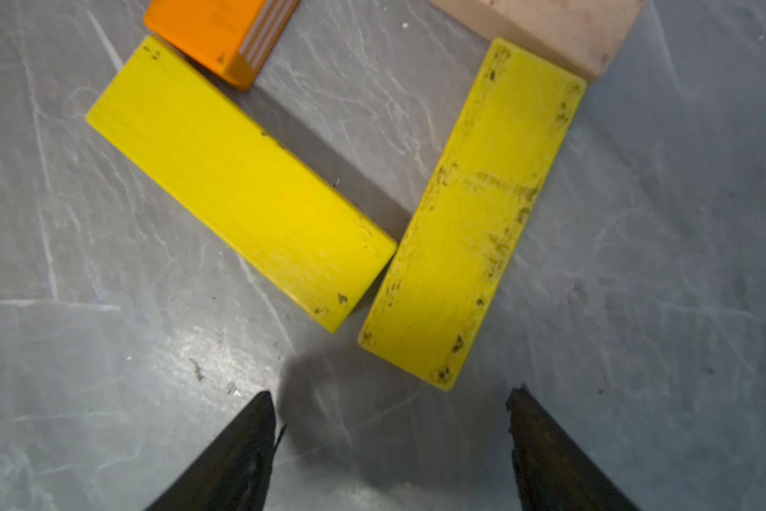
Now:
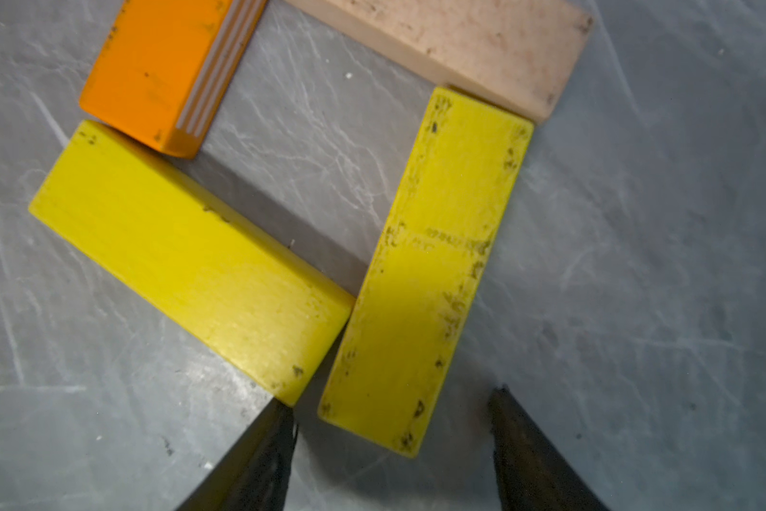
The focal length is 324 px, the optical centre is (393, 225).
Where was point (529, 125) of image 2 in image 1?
[583, 82]
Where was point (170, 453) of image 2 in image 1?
[200, 378]
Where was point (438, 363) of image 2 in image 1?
[480, 302]
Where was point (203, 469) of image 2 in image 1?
[231, 397]
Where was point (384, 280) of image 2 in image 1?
[433, 218]
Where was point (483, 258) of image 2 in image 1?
[529, 205]
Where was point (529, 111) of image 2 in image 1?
[583, 69]
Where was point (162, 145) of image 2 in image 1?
[223, 69]
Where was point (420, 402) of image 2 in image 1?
[459, 337]
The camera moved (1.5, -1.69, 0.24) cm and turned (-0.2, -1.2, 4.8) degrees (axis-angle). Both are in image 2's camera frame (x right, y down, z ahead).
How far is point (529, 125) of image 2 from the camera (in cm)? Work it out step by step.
Same point in image 1: (583, 82)
Lens distortion: small, but non-square pixels can throw off triangulation
Depth by eye ~ 8.6 cm
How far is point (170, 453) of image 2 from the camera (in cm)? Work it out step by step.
Same point in image 1: (200, 378)
Lens distortion: small, but non-square pixels can throw off triangulation
Depth by eye ~ 10.1 cm
